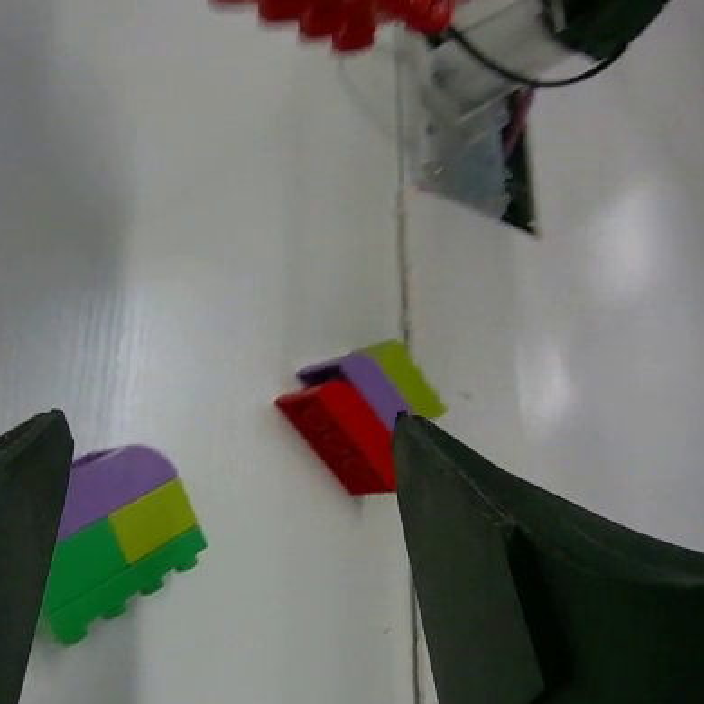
In top-left-origin pixel coordinates, would checking whether the y of the green brick at pixel <69, 620> is below the y of the multicoloured block at pixel <354, 394> numerically return true? Answer in JSON.
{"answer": "no"}

If the gripper's lateral error is its position minus the multicoloured block at pixel <354, 394>'s, with leftward positive in the camera view, is that error negative or positive? Answer in JSON.
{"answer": "positive"}

Counting sideways only, which of the multicoloured block at pixel <354, 394> or the green brick at pixel <69, 620> sits farther from the left side of the frame? Answer in JSON.
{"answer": "the multicoloured block"}

If the gripper's shell got scuffed by the green brick at pixel <69, 620>, which side, left or right in the camera's view, would the scuff least likely be on? Answer in JSON.
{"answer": "right"}

